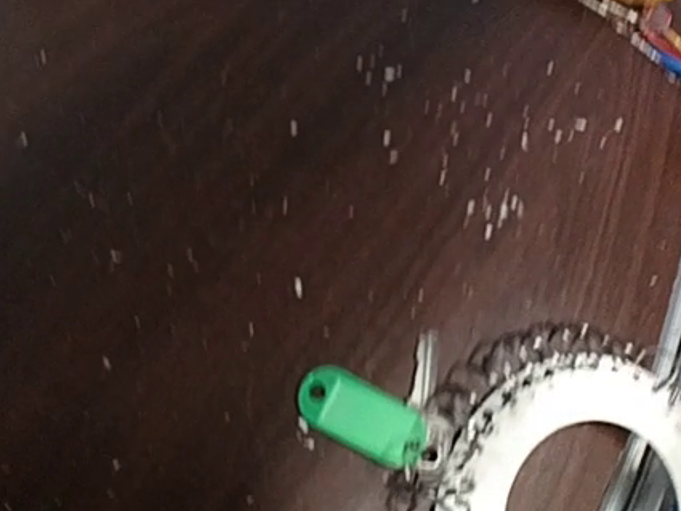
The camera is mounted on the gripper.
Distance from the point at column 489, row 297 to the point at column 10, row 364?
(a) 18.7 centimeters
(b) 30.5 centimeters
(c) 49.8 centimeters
(a) 18.7 centimeters
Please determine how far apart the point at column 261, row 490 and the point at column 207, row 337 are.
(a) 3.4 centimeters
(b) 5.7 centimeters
(b) 5.7 centimeters
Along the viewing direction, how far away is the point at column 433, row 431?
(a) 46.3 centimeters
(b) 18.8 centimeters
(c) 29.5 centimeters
(b) 18.8 centimeters
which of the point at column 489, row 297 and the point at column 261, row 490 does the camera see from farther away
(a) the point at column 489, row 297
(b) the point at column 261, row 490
(a) the point at column 489, row 297
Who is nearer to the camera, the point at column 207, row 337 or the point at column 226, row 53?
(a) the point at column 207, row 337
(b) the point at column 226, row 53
(a) the point at column 207, row 337
